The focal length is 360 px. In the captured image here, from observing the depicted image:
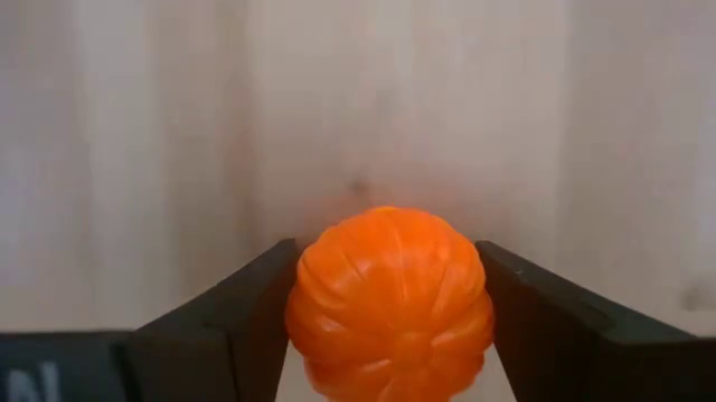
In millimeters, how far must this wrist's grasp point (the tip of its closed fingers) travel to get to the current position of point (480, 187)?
37

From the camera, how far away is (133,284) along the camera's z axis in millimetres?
110

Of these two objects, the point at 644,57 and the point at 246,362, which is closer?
the point at 246,362

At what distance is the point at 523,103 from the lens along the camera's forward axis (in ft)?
0.373

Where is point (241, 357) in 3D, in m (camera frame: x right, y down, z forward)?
(-0.021, 0.028, 0.064)

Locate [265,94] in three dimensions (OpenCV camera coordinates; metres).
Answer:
(-0.027, -0.031, 0.106)

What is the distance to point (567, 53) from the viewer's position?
0.370 feet

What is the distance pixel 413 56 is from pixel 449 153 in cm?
3.2

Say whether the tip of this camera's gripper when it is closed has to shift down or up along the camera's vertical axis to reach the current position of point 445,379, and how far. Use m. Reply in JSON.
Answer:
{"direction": "down", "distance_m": 0.021}

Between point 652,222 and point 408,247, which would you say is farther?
point 652,222

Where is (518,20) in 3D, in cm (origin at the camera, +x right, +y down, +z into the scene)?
(5.0, -5.5, 11.0)

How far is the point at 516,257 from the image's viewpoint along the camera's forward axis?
0.092m

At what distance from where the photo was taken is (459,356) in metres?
0.078

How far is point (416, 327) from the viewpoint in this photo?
0.075m

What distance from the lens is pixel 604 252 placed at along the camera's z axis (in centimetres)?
12.3

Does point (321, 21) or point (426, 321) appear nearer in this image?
point (426, 321)

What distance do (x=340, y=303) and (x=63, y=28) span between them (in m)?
0.107

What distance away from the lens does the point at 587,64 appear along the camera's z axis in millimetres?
114

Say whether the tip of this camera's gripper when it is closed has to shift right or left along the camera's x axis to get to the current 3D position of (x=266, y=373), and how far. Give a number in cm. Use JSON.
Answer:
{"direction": "left", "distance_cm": 3.0}

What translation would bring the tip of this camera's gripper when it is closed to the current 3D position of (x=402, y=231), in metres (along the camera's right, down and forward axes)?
(0.000, -0.011, -0.026)

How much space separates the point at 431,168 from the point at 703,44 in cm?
9.8

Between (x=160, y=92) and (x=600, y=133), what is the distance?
13.7 centimetres

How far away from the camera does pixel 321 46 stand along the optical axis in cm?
10.6

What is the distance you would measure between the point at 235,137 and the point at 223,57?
2.3cm

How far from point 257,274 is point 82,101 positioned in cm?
7.6
